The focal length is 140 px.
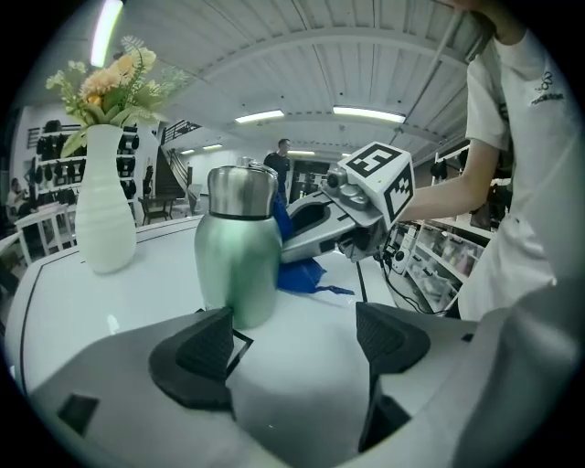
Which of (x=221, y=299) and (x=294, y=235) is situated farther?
(x=294, y=235)

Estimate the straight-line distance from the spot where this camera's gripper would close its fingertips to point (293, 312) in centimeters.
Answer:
4.4

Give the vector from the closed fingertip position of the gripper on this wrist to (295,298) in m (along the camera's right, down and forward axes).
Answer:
(-0.007, 0.023, 0.053)

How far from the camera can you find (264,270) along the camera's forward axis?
0.10 metres

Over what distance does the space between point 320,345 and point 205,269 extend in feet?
0.38

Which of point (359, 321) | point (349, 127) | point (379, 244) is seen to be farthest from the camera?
point (349, 127)

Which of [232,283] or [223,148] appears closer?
[232,283]

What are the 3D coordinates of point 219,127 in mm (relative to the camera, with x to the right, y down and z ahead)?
(-2193, -3234, 3115)

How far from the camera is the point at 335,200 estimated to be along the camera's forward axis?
16.6 cm

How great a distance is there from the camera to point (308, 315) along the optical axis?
0.14m

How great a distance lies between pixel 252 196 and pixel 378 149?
15.6 centimetres

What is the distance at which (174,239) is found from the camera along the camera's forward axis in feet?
0.81

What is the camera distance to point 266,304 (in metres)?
0.11

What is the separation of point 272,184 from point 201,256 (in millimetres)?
74

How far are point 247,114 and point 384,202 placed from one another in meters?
4.00

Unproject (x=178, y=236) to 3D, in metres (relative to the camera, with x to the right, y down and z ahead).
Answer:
(-0.268, -0.003, 0.264)

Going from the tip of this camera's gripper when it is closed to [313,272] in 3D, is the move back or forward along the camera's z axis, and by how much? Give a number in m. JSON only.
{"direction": "forward", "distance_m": 0.057}

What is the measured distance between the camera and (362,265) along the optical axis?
0.28 metres

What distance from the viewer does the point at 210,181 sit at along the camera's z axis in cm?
7.9

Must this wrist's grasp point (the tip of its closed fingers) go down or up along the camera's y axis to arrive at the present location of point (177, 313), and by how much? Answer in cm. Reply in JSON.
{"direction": "down", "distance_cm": 2.2}

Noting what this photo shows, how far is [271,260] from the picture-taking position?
102 millimetres

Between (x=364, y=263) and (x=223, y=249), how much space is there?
0.29 metres

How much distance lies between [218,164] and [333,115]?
4104mm

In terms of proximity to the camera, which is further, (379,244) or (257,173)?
(379,244)

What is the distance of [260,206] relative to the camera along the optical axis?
88mm

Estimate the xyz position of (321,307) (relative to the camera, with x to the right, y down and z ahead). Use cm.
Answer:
(3.2, 8.4, 15.3)

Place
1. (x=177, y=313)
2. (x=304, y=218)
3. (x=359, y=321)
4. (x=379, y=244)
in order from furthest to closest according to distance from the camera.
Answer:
(x=304, y=218)
(x=379, y=244)
(x=177, y=313)
(x=359, y=321)
